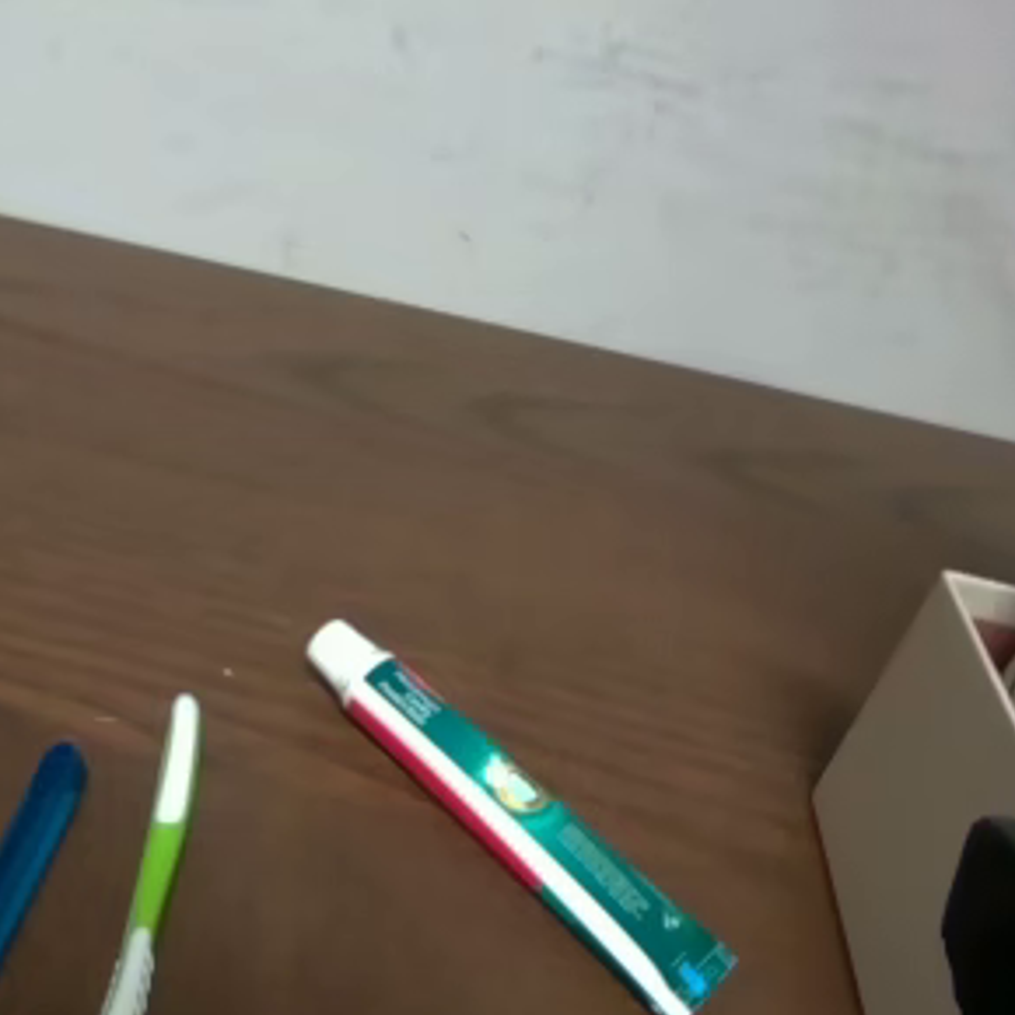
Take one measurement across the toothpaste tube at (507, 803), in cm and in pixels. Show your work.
Real size ≈ 14.5 cm
Opposite edges: (325, 625), (706, 997)
Apparent size = √((706 − 325)² + (997 − 625)²) = 532 px
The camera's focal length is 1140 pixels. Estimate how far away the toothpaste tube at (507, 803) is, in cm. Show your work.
Distance from the camera = focal length × real size ÷ apparent size = 1140 × 14.5 ÷ 532 = 31.1 cm
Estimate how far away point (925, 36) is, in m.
0.522
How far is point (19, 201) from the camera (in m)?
0.603
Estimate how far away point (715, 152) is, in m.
0.558
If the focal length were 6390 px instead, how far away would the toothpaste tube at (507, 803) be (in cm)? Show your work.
Distance from the camera = focal length × real size ÷ apparent size = 6390 × 14.5 ÷ 532 = 174.2 cm
